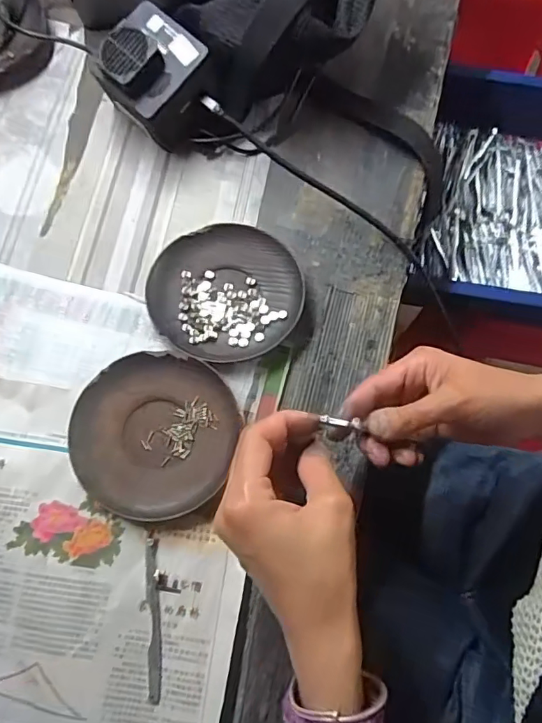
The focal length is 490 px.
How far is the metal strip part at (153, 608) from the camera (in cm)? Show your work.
Endpoints: (151, 533), (156, 705)
Real size ≈ 11.3 cm
Apparent size = sqrt((156 - 151)^2 + (705 - 533)^2) = 172 px
Distance from the camera = focal length * real size / apparent size = 490 * 11.3 / 172 = 32.2 cm
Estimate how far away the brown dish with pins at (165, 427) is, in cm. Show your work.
Endpoints: (67, 430), (241, 430)
Real size ≈ 12.3 cm
Apparent size = 241 - 67 = 174 px
Distance from the camera = focal length * real size / apparent size = 490 * 12.3 / 174 = 34.6 cm
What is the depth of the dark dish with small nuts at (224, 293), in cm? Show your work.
Endpoints: (144, 293), (305, 293)
Real size ≈ 12.5 cm
Apparent size = 305 - 144 = 161 px
Distance from the camera = focal length * real size / apparent size = 490 * 12.5 / 161 = 38.0 cm
